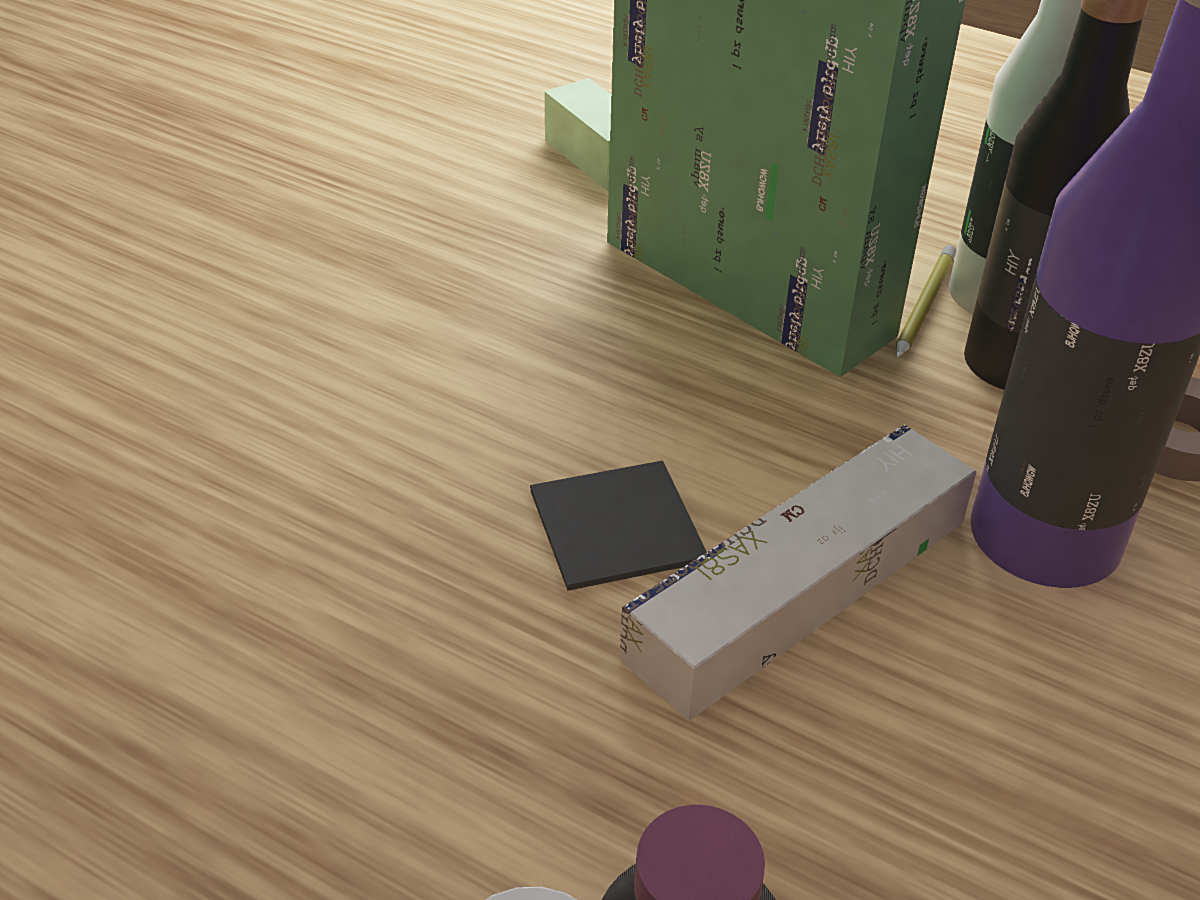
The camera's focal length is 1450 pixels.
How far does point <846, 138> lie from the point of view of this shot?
Relative to the camera, point <846, 138> sits at a depth of 28.8 inches.
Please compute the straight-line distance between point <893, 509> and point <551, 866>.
Straight-line distance, point <893, 509> to point <551, 866>: 9.3 inches.
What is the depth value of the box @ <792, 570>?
From the look of it, the box @ <792, 570> is 25.8 inches from the camera.
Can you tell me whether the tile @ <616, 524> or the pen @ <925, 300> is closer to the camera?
Between the tile @ <616, 524> and the pen @ <925, 300>, the one more in the foreground is the tile.
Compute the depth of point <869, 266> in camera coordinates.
The camera is separated from point <869, 266> by 30.5 inches.
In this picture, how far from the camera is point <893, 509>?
Seen from the camera, point <893, 509> lies at a depth of 27.0 inches.
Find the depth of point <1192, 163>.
In this image, the depth of point <1192, 163> is roughly 22.2 inches.
